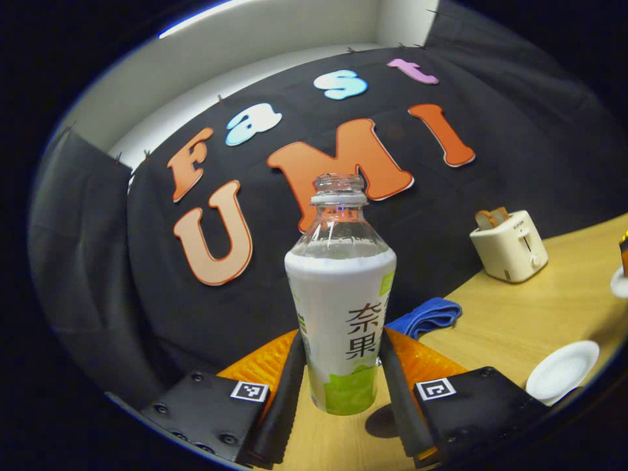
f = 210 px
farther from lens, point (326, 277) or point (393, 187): Point (393, 187)
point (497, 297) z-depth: 33 centimeters
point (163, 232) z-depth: 67 centimeters
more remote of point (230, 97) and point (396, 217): Point (230, 97)
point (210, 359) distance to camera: 52 centimeters
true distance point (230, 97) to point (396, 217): 118 centimeters
